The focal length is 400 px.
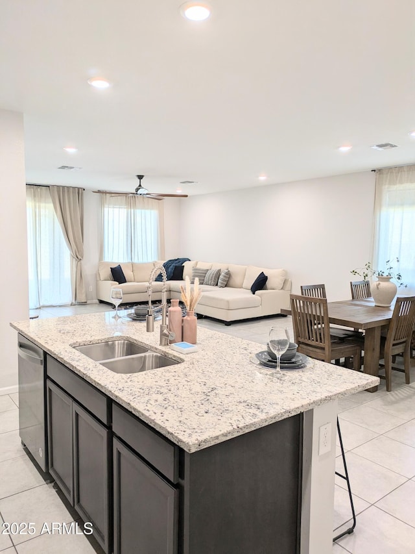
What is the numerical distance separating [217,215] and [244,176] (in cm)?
250

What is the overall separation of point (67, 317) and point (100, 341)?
881 mm

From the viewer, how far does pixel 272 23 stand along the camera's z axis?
7.03 ft

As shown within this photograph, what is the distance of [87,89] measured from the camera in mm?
3066

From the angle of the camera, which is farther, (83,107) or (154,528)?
(83,107)

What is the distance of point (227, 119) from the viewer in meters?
3.80

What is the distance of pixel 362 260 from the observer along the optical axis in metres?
6.62

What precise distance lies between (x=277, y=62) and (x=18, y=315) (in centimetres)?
308

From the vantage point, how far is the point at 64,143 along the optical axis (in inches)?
187

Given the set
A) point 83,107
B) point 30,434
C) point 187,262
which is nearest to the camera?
point 30,434

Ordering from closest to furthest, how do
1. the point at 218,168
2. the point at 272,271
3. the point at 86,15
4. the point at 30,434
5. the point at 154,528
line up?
1. the point at 154,528
2. the point at 86,15
3. the point at 30,434
4. the point at 218,168
5. the point at 272,271

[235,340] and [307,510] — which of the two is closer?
[307,510]

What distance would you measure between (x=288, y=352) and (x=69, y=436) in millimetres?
1191

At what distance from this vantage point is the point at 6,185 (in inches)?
143

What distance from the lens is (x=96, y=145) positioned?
16.0 ft

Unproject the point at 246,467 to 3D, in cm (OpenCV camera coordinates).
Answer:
(14, 66, 140)

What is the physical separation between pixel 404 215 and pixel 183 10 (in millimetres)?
5023

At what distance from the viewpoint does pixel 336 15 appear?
6.76 ft

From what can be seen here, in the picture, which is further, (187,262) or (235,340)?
(187,262)

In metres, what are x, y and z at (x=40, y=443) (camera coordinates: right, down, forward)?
(-1.02, 1.02, 2.47)

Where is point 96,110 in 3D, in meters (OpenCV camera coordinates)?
(-0.97, -1.46, 3.55)

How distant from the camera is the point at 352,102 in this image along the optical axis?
3.29m

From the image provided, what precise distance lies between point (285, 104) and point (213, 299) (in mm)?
4365
